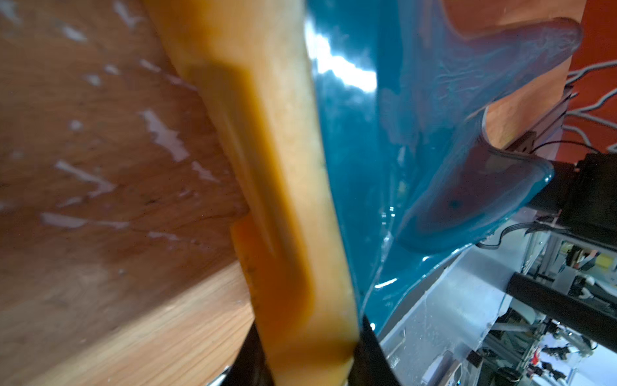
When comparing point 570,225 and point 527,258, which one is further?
point 527,258

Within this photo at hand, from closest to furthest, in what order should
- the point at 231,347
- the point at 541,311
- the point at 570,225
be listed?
the point at 231,347
the point at 570,225
the point at 541,311

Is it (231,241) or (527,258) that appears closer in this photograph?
(231,241)

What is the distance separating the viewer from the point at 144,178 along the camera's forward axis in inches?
3.39

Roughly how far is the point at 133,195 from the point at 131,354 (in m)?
0.071

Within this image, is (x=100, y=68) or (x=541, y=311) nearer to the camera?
(x=100, y=68)

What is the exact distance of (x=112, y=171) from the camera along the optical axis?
8.0 cm

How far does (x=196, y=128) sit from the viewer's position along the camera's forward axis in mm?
91

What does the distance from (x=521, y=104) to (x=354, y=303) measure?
367 millimetres

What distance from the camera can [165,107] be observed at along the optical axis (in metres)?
0.083

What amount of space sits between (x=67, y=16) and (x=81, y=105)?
2.3 cm

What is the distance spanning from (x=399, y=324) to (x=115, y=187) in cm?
29.1

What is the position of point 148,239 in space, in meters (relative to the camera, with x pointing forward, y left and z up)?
(0.093, 0.067, -0.018)

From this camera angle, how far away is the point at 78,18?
65mm

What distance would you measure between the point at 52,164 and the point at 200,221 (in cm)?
5.0

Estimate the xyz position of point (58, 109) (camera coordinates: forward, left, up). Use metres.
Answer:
(0.069, 0.079, 0.025)

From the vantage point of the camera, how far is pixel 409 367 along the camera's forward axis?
1.064ft

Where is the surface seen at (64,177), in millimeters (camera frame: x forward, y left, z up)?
(74, 82, 5)

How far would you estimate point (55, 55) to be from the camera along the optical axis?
0.214 ft

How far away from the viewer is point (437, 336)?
0.360 meters

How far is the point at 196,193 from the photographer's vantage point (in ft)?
0.321

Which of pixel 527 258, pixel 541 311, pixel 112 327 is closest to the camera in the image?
pixel 112 327

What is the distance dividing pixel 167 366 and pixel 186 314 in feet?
0.090
